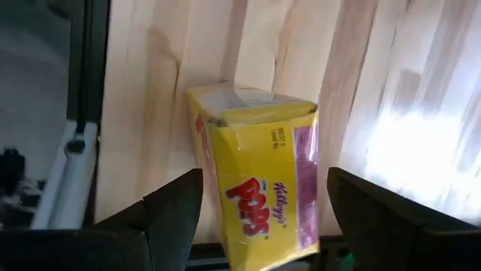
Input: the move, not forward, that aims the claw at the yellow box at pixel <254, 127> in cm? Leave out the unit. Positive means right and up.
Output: [-0.6, +2.4]
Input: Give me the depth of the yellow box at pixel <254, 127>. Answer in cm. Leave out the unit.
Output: 9.8
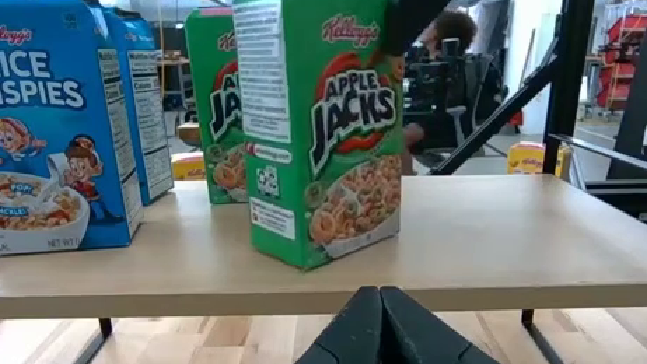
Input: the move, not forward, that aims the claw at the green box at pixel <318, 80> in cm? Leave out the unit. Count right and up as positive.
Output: [-2.1, +4.9]
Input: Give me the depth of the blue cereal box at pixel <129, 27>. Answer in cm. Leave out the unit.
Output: 28.0
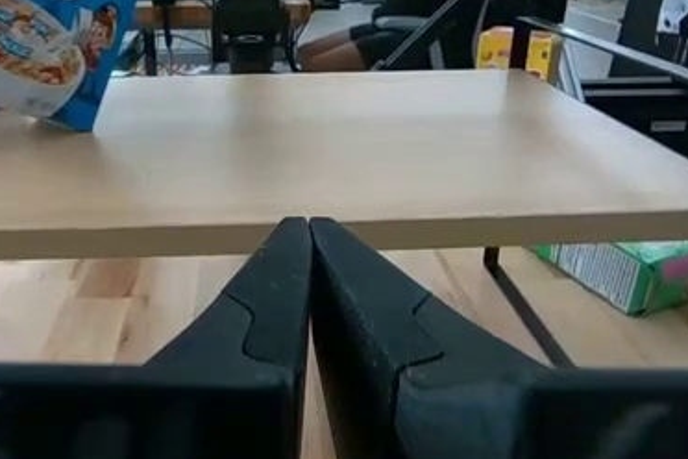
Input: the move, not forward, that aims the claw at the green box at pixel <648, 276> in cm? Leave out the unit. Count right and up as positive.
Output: [+22.6, -14.6]
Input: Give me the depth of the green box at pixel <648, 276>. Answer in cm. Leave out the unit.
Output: 36.2
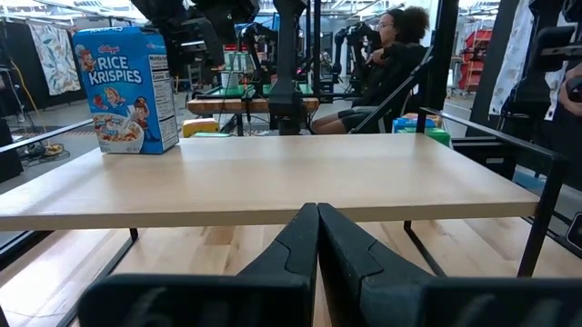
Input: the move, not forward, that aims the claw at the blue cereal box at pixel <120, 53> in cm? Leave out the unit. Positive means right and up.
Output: [-17.7, +6.2]
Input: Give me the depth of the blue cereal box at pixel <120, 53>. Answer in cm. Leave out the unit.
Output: 28.1
